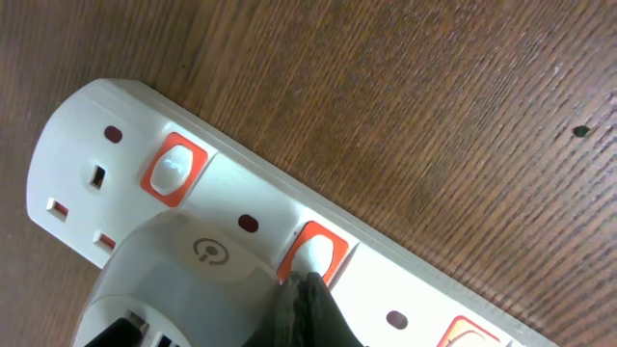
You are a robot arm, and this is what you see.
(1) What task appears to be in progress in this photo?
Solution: The gripper appears to be reaching for a switch on the power strip, possibly to press it.
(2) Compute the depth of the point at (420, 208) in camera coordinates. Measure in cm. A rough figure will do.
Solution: approximately 11 centimetres
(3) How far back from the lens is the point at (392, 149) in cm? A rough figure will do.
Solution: approximately 11 centimetres
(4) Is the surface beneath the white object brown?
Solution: Yes, the surface beneath it is brown.
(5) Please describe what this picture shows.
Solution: The picture shows a white power strip with red-bordered switches and a rounded white plug on a brown, wood-grained surface, with a dark gripper tip at the bottom edge.
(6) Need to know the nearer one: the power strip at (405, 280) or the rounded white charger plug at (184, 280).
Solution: the rounded white charger plug
